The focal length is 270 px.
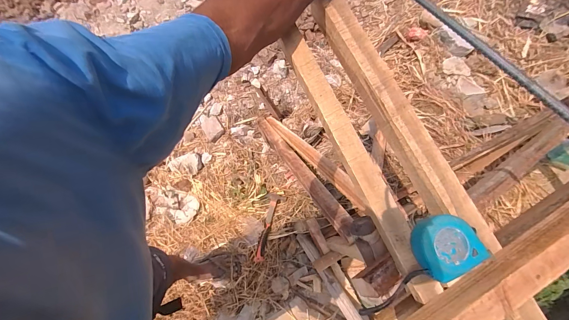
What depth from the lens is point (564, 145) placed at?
122.6 cm

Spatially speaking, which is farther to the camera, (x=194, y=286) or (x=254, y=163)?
(x=254, y=163)

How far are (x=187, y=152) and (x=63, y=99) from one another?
55.47 inches

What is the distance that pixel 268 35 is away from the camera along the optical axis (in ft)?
1.238

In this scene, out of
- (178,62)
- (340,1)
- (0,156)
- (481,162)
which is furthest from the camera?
(481,162)

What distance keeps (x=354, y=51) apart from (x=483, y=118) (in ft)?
4.058

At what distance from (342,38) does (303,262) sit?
44.34 inches

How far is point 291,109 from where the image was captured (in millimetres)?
1574

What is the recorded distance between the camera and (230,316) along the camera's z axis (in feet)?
4.043

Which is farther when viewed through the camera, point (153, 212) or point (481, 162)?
point (153, 212)

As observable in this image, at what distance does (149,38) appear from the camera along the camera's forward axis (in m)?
0.236

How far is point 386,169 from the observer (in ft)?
4.096

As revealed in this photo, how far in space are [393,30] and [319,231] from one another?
1.258m

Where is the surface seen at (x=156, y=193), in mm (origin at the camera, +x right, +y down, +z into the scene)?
(-661, 172, 1418)

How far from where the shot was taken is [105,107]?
196 millimetres

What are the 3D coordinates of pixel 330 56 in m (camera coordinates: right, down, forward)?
(0.264, -0.590, 1.564)

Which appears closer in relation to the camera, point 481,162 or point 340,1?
point 340,1

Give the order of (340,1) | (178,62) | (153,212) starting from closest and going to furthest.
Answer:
(178,62) → (340,1) → (153,212)

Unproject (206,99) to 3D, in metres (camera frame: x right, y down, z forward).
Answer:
(-0.444, -0.345, 1.562)

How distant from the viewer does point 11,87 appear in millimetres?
145

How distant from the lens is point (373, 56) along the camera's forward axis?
1.456ft

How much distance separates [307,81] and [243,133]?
43.42 inches

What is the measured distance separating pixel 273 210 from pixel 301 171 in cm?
27.6
